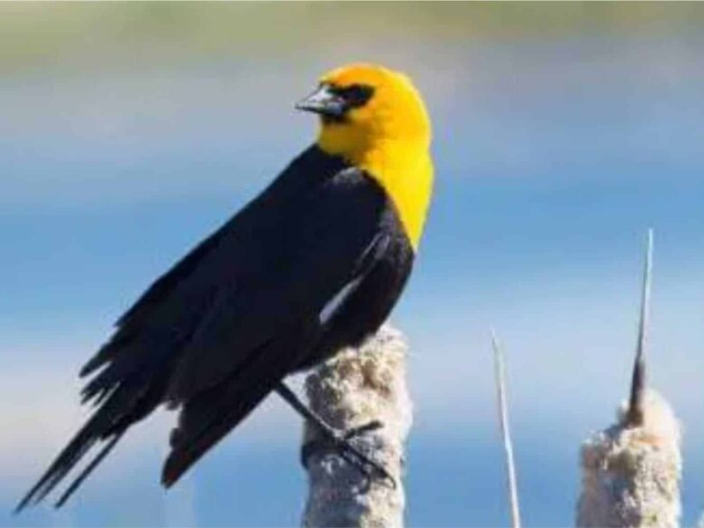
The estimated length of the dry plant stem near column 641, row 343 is 69 millimeters.
